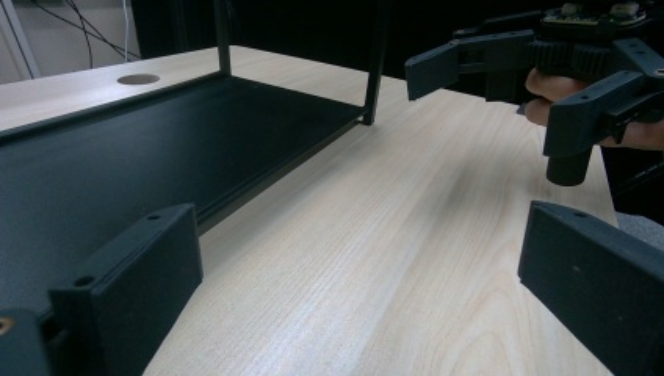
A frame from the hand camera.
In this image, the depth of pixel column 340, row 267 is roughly 204 mm.
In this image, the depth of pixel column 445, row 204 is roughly 270 mm.
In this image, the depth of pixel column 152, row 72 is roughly 490 mm.
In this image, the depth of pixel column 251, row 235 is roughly 215 mm.
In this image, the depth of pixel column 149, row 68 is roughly 507 mm.
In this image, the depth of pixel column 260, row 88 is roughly 422 mm.
